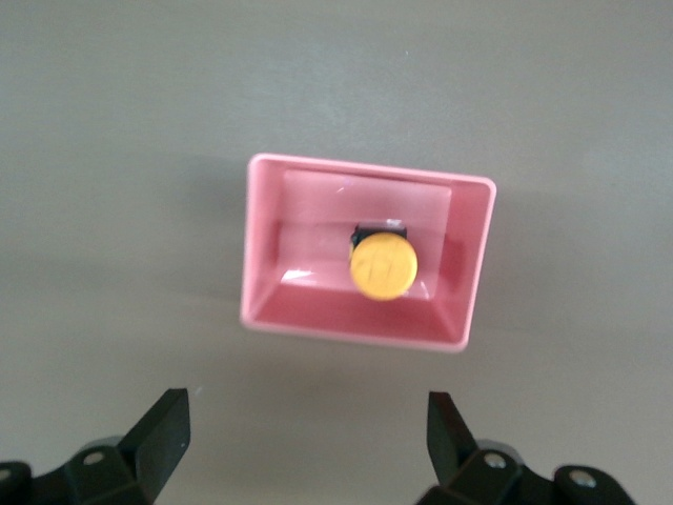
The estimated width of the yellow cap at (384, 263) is 3.9 centimetres.
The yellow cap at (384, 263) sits 23.9 centimetres from the camera.
